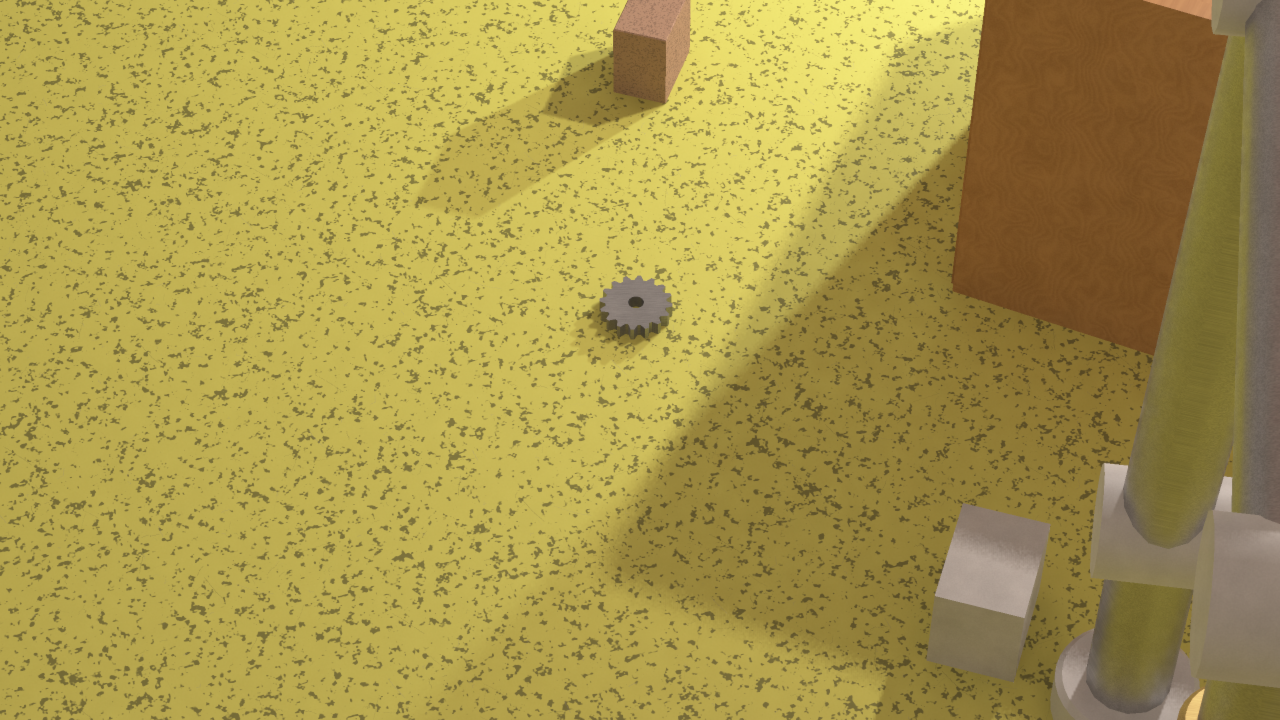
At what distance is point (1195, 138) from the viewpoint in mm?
1889

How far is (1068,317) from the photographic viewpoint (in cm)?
205.5

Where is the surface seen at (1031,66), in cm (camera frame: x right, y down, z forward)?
(25.4, -19.0, 190.5)

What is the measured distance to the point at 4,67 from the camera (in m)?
2.237

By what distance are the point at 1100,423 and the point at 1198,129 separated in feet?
0.757

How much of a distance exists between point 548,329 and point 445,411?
0.102m

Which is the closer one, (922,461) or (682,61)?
(922,461)

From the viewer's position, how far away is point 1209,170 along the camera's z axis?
4.615 feet

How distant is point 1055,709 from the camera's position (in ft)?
6.001

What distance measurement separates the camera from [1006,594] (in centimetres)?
182.3

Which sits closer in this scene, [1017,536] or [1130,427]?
[1017,536]

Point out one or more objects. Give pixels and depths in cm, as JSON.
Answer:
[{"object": "gear", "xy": [631, 317], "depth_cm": 205.4}]

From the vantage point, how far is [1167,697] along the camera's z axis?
1812 mm

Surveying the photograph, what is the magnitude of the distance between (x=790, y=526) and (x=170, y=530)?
0.409 meters

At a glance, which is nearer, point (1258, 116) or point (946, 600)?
point (1258, 116)

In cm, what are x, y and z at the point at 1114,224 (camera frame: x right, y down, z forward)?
(31.8, -9.1, 197.3)

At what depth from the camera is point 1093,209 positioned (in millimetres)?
1971

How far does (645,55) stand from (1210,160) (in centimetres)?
83.5
